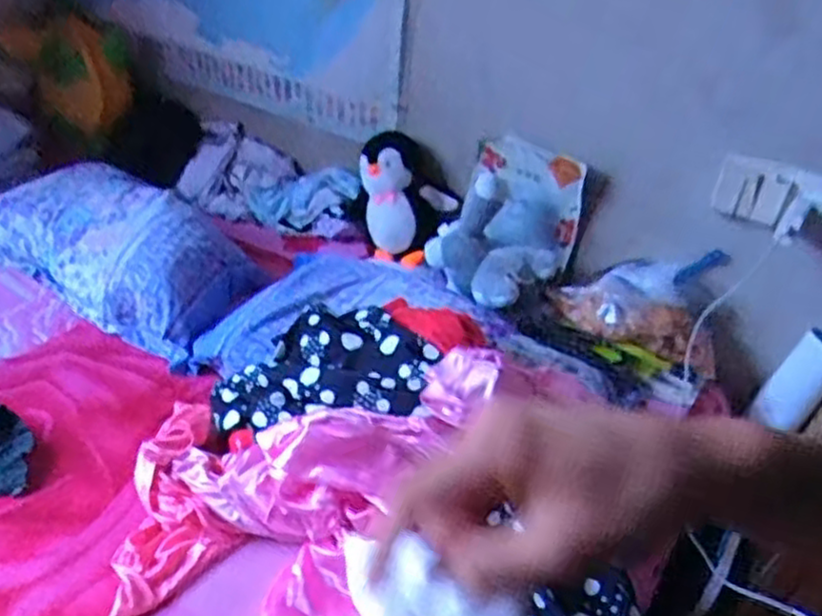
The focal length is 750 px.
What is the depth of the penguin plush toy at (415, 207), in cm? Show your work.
Endpoints: (409, 136), (409, 267)
Physical size ≈ 24.6 cm
Apparent size = 267 - 136 = 131 px
Depth = focal length · physical size / apparent size = 750 · 24.6 / 131 = 140.8 cm
